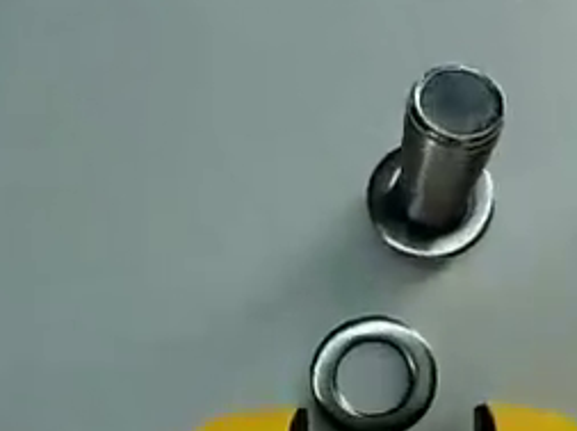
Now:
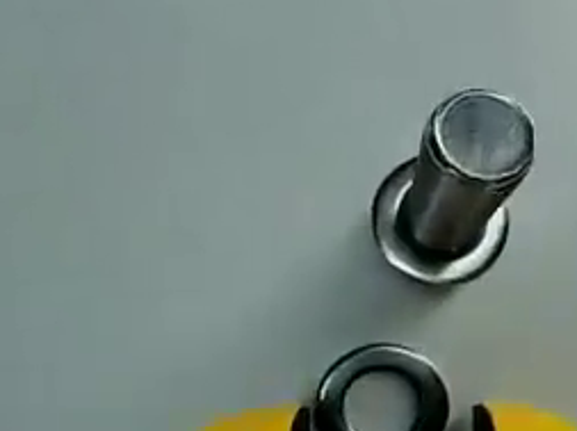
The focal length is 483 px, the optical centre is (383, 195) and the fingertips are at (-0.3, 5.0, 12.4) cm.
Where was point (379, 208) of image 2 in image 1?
[374, 191]
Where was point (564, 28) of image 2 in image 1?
[555, 34]
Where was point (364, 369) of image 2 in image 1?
[356, 341]
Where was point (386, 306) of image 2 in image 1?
[379, 281]
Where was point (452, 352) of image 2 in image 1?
[442, 326]
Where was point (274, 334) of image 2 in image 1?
[272, 308]
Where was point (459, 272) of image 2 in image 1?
[448, 247]
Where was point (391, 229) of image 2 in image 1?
[384, 209]
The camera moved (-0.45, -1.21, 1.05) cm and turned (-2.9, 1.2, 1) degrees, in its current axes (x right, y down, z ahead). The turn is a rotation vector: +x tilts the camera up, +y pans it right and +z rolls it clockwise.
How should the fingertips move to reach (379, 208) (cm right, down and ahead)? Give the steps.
Match in image 1: (374, 191)
Lens distortion: small
Corrected for the turn = (374, 191) rotated by (2.9, -1.2, -1) degrees = (364, 167)
Shift in y = 167 − 208 = -41 px
Pixels from centre = 167 − 195 = -28 px
Depth = (focal length × move down − pixels from centre × move ahead) / shift = (483 × (-1.21) − (-28) × 1.05) / (-41) = (-584.43 − (-29.4)) / (-41) = -555.03 / (-41) = 13.5 cm
Right of the camera = (x − centre x) × depth / focal length = (379 − 383) × 13.5 / 483 = -0.1 cm
Down from the camera = (y − centre y) × depth / focal length = (208 − 195) × 13.5 / 483 = 0.4 cm
Offset = (right, down, depth) − fingertips = (-0.1, 0.4, 13.5) − (-0.3, 5.0, 12.4) = (0.2, -4.6, 1.1) cm
If I closed now, would that point be between the fingertips? no
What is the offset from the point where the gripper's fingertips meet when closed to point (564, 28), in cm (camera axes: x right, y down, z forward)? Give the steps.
Match in image 1: (555, 34)
Lens distortion: significant, but it mostly cancels in the depth
Corrected for the turn = (555, 34) rotated by (2.9, -1.2, -1) degrees = (544, 5)
Shift in y = 5 − 28 = -23 px
Pixels from centre = 5 − 195 = -190 px
Depth = (focal length × move down − pixels from centre × move ahead) / shift = (483 × (-1.21) − (-190) × 1.05) / (-23) = (-584.43 − (-199.5)) / (-23) = -384.93 / (-23) = 16.7 cm
Right of the camera ≈ 6.9 cm
Down from the camera ≈ -6.3 cm
Offset = (right, down, depth) − fingertips = (6.9, -6.3, 16.7) − (-0.3, 5.0, 12.4) = (7.2, -11.3, 4.3) cm
If I closed now, would that point be between the fingertips? no
